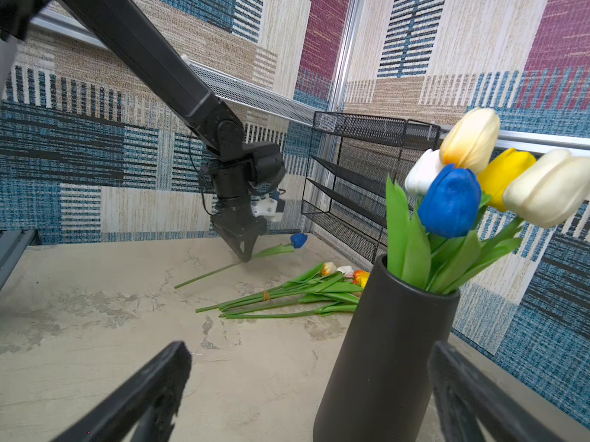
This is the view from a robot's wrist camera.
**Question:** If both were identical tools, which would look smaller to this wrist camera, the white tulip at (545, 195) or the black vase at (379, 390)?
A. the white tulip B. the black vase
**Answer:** B

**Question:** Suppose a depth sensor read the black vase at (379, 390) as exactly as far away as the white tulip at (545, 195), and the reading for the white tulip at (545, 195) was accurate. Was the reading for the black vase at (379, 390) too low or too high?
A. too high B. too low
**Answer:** B

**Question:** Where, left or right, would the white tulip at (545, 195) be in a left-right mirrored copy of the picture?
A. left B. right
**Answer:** A

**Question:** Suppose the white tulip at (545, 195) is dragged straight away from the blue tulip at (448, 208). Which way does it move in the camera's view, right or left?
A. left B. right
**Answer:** B

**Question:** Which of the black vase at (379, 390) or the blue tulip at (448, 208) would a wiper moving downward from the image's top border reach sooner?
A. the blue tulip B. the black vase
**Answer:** A

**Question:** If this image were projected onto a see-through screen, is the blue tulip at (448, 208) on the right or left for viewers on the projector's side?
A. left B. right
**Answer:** B

